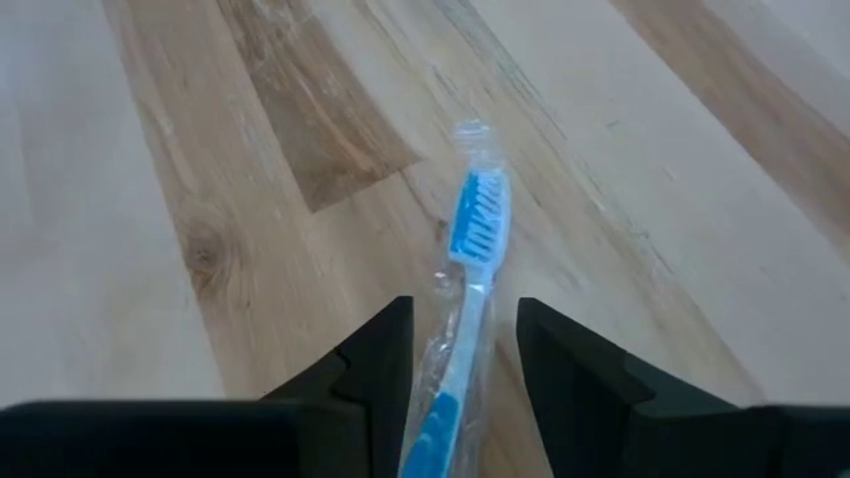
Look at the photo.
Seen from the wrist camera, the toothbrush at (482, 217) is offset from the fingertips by 0.7 cm to the right.
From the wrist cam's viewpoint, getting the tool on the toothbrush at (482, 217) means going up.
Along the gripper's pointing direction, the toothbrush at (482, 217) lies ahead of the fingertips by 2.9 cm.
